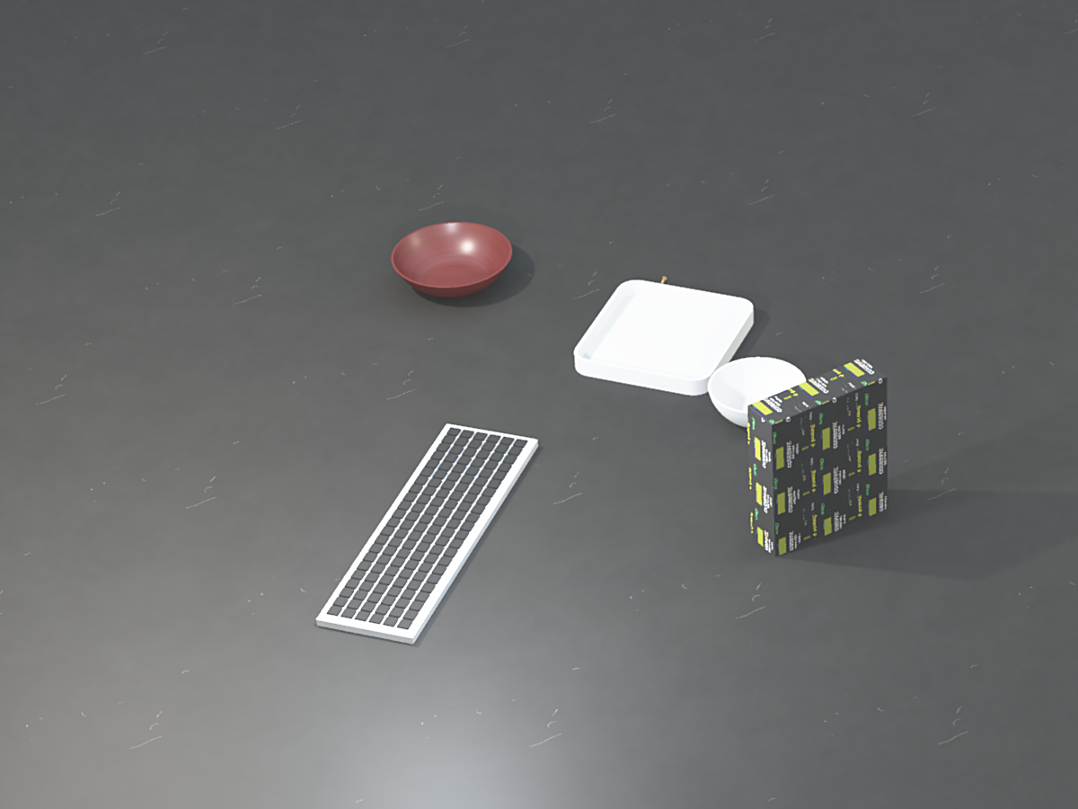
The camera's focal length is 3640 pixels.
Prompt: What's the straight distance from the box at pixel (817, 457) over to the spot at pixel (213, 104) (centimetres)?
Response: 146 centimetres.

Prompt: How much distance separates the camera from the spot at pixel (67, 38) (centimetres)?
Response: 581 centimetres.

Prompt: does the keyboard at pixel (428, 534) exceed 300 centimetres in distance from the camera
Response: Yes.

